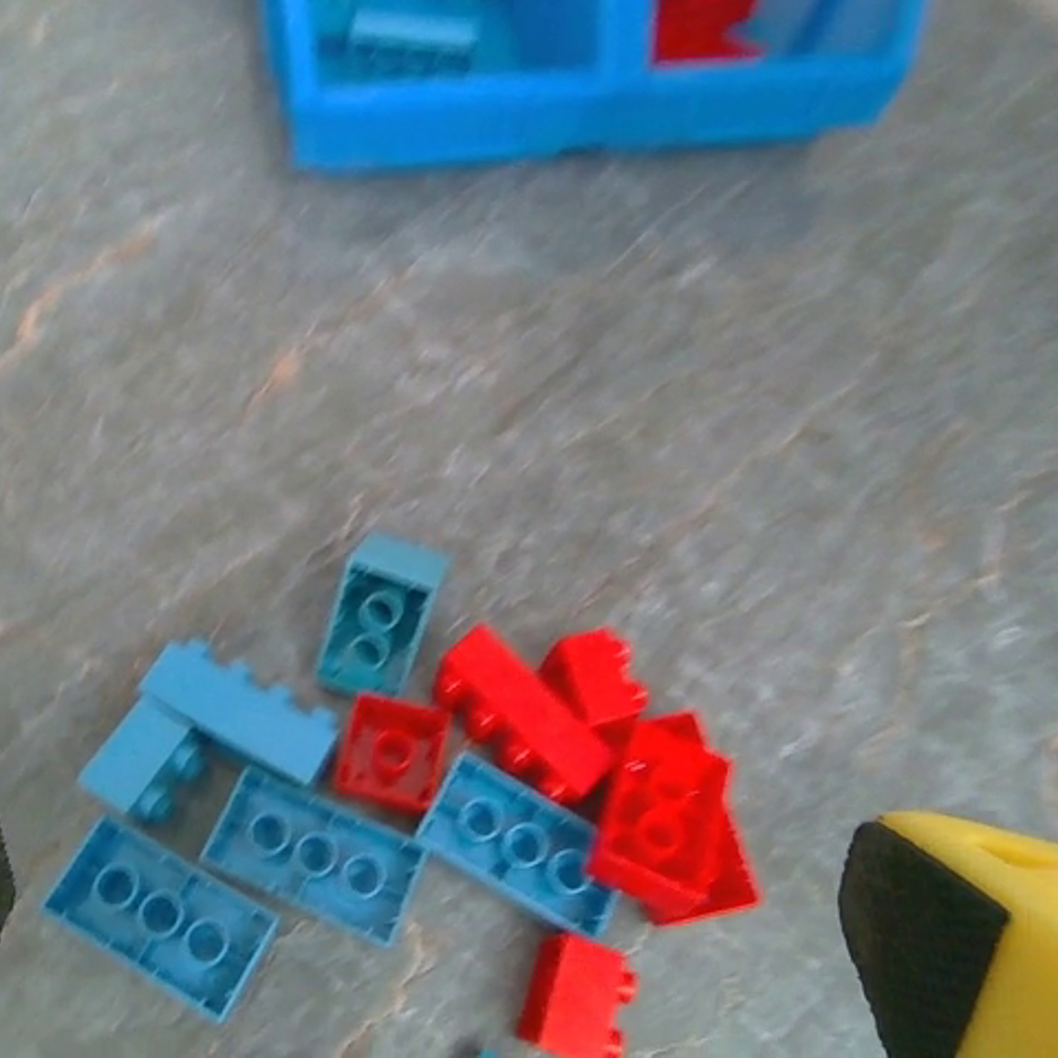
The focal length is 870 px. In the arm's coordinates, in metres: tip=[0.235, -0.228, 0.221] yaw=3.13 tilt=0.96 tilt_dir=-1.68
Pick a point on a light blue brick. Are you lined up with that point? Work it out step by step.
Light blue brick: at (258, 721)
Going straight down, the gripper lands at: (348, 955)
Error right in the picture ~ -0.033 m
Error up in the picture ~ 0.065 m
Picture right, in the arm's axes = (cos(yaw), sin(yaw)) = (cos(3.13), sin(3.13)) = (-1.000, 0.012)
Picture up, in the arm's axes = (-sin(yaw), cos(yaw)) = (-0.012, -1.000)
Move = error right * picture right + error up * picture up = -0.033 * (-1.000, 0.012) + 0.065 * (-0.012, -1.000) = (0.032, -0.065) m
Goal = tip + move = (0.235, -0.228) + (0.032, -0.065) = (0.267, -0.293) m
Length of the move = sqrt(0.032**2 + (-0.065)**2) = 0.072 m
Lined up (within 0.02 m)? 0.072 >= 0.02, so no
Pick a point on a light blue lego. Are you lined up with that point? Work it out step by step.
Light blue lego: at (126, 893)
Going straight down, the gripper lands at: (348, 955)
Error right in the picture ~ -0.068 m
Error up in the picture ~ 0.015 m
Picture right, in the arm's axes = (cos(yaw), sin(yaw)) = (cos(3.13), sin(3.13)) = (-1.000, 0.012)
Picture up, in the arm's axes = (-sin(yaw), cos(yaw)) = (-0.012, -1.000)
Move = error right * picture right + error up * picture up = -0.068 * (-1.000, 0.012) + 0.015 * (-0.012, -1.000) = (0.068, -0.016) m
Goal = tip + move = (0.235, -0.228) + (0.068, -0.016) = (0.303, -0.244) m
Length of the move = sqrt(0.068**2 + (-0.016)**2) = 0.070 m
Lined up (within 0.02 m)? 0.070 >= 0.02, so no
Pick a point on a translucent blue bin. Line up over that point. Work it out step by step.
Translucent blue bin: at (527, 76)
Going straight down, the gripper lands at: (348, 955)
Error right in the picture ~ 0.064 m
Error up in the picture ~ 0.357 m
Picture right, in the arm's axes = (cos(yaw), sin(yaw)) = (cos(3.13), sin(3.13)) = (-1.000, 0.012)
Picture up, in the arm's axes = (-sin(yaw), cos(yaw)) = (-0.012, -1.000)
Move = error right * picture right + error up * picture up = 0.064 * (-1.000, 0.012) + 0.357 * (-0.012, -1.000) = (-0.068, -0.356) m
Goal = tip + move = (0.235, -0.228) + (-0.068, -0.356) = (0.167, -0.584) m
Length of the move = sqrt((-0.068)**2 + (-0.356)**2) = 0.362 m
Lined up already (within 0.02 m)? 0.362 >= 0.02, so no
